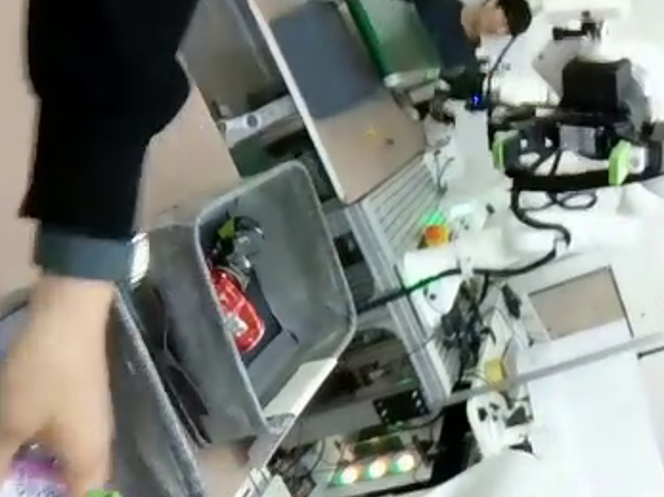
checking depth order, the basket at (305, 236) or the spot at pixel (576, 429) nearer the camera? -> the basket at (305, 236)
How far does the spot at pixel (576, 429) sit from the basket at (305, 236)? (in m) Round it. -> roughly 1.3 m
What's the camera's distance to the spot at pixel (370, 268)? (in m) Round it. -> roughly 1.8 m
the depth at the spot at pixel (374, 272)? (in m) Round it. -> roughly 1.8 m
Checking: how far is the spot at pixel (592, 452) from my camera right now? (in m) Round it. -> roughly 1.8 m
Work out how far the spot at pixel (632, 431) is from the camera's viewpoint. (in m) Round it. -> roughly 1.7 m
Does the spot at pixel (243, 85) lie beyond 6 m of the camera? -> nope
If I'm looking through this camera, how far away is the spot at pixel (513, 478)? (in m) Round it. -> roughly 0.8 m
